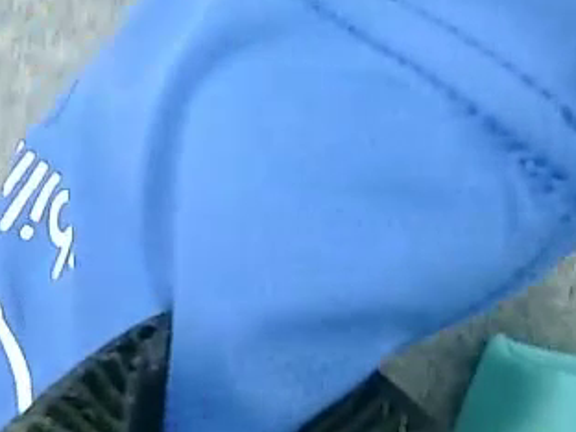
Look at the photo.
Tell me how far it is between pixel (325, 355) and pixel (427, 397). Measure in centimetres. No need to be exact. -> 14 cm
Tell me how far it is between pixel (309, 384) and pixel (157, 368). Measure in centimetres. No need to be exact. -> 2 cm
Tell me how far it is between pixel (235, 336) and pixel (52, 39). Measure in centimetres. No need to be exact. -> 15 cm
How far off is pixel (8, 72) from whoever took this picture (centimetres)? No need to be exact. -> 24 cm
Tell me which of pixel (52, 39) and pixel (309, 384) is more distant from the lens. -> Pixel (52, 39)
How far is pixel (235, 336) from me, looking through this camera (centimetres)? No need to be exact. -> 12 cm
